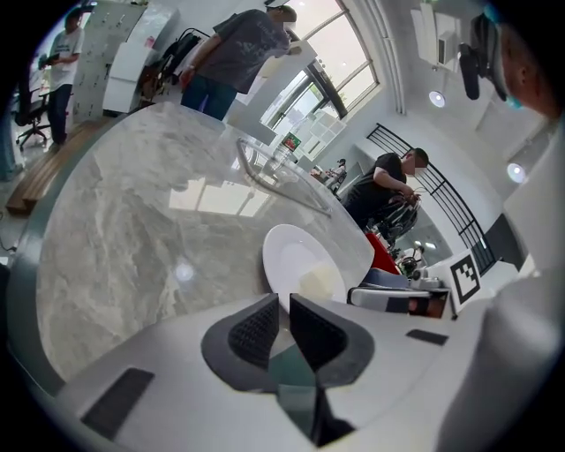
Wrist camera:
Operator: Which has the larger depth value, the surface at (207, 199) or the surface at (246, 129)?
Robot: the surface at (246, 129)
Operator: How much distance separates the camera from the plate at pixel (290, 260)? (in centimeters)
Robot: 16.9 cm
Operator: please estimate depth for the surface at (372, 243)
(in centimeters)
Robot: 138.4 cm
Operator: The surface at (222, 144) or the surface at (328, 148): which one is nearer the camera?
Robot: the surface at (222, 144)
